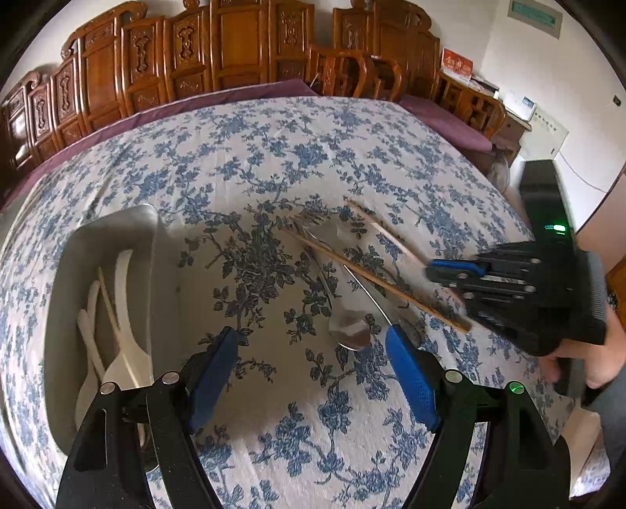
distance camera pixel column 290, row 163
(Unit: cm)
Approx. 30.7 cm
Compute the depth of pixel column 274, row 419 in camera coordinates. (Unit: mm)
Approx. 145 mm
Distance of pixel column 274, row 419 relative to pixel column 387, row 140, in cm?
Approx. 44.7 cm
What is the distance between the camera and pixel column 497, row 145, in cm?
Approx. 100.9 cm
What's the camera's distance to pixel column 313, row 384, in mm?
Approx. 163 mm
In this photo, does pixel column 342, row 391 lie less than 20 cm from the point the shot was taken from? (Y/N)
Y
